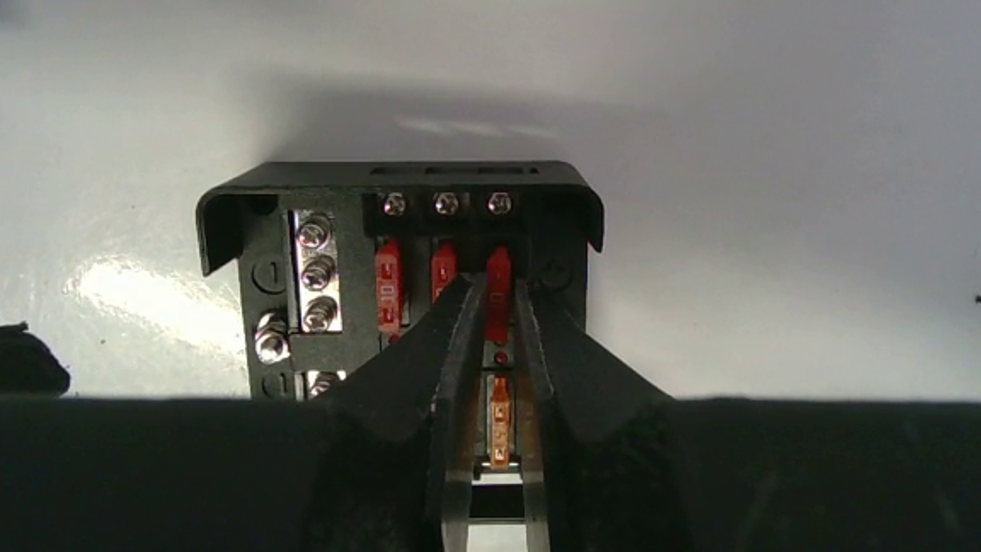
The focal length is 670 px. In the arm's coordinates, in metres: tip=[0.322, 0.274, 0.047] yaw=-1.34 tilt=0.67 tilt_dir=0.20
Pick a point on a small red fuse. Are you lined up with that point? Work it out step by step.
Small red fuse: pixel (390, 273)
Spot straight below the gripper: (485, 289)
Error right in the image ≈ -0.020 m
Error up in the image ≈ 0.005 m
Image right, in the arm's axes = (cos(yaw), sin(yaw)) = (cos(-1.34), sin(-1.34)) = (0.229, -0.973)
Image up, in the arm's axes = (-sin(yaw), cos(yaw)) = (0.973, 0.229)
Move = error right × image right + error up × image up = -0.020 × (0.229, -0.973) + 0.005 × (0.973, 0.229) = (0.000, 0.021) m
Target = tip + move = (0.322, 0.274) + (0.000, 0.021) = (0.322, 0.295) m
Distance to move = √(0.000² + 0.021²) = 0.021 m
Lined up (within 0.02 m)? 0.021 ≥ 0.02, so no
